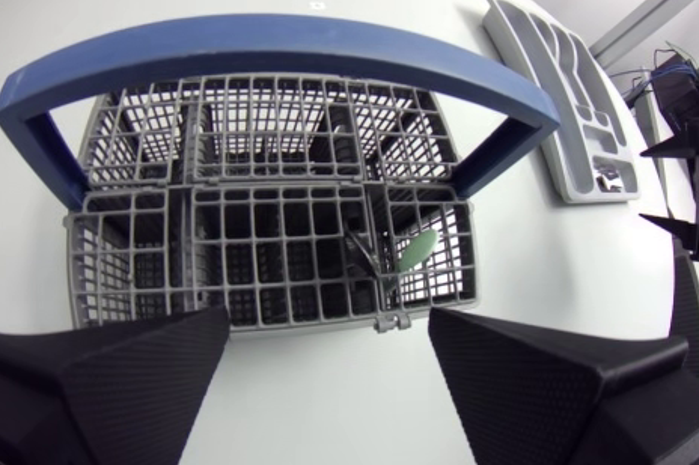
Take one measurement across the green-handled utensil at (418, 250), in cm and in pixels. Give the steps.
Actual size ~ 2.7 cm
Endpoints: (399, 273), (435, 230)
Size in pixels = sqrt((435 - 399)**2 + (273 - 230)**2) = 56 px
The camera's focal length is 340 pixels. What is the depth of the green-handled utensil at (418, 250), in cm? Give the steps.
Depth = focal length * actual size / size in pixels = 340 * 2.7 / 56 = 16.4 cm
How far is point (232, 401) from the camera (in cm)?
24.0
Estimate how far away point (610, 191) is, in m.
0.412
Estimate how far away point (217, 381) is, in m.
0.241
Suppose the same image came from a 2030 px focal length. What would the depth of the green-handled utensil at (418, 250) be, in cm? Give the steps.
Depth = focal length * actual size / size in pixels = 2030 * 2.7 / 56 = 97.9 cm
